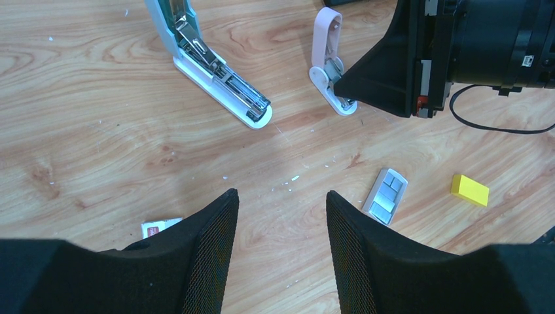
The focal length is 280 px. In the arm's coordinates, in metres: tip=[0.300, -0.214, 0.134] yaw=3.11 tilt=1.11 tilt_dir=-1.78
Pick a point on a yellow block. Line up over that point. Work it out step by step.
Yellow block: pixel (469, 190)
Where the gripper would land: (239, 204)
Offset right in the picture ~ 0.283 m
Offset up in the picture ~ 0.025 m
Picture right, in the arm's axes = (cos(yaw), sin(yaw)) = (cos(3.11), sin(3.11)) = (-1.000, 0.032)
Picture up, in the arm's axes = (-sin(yaw), cos(yaw)) = (-0.032, -1.000)
Move = offset right * picture right + offset up * picture up = 0.283 * (-1.000, 0.032) + 0.025 * (-0.032, -1.000) = (-0.284, -0.016) m
Goal = tip + move = (0.300, -0.214) + (-0.284, -0.016) = (0.016, -0.230) m
Distance to move = sqrt((-0.284)**2 + (-0.016)**2) = 0.284 m
Already lined up (within 0.02 m)? 0.284 >= 0.02, so no
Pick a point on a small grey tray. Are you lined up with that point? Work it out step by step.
Small grey tray: pixel (386, 196)
Where the gripper would land: (239, 204)
Offset right in the picture ~ 0.159 m
Offset up in the picture ~ 0.013 m
Picture right, in the arm's axes = (cos(yaw), sin(yaw)) = (cos(3.11), sin(3.11)) = (-1.000, 0.032)
Picture up, in the arm's axes = (-sin(yaw), cos(yaw)) = (-0.032, -1.000)
Move = offset right * picture right + offset up * picture up = 0.159 * (-1.000, 0.032) + 0.013 * (-0.032, -1.000) = (-0.159, -0.008) m
Goal = tip + move = (0.300, -0.214) + (-0.159, -0.008) = (0.141, -0.222) m
Distance to move = sqrt((-0.159)**2 + (-0.008)**2) = 0.159 m
Lined up (within 0.02 m)? 0.159 >= 0.02, so no
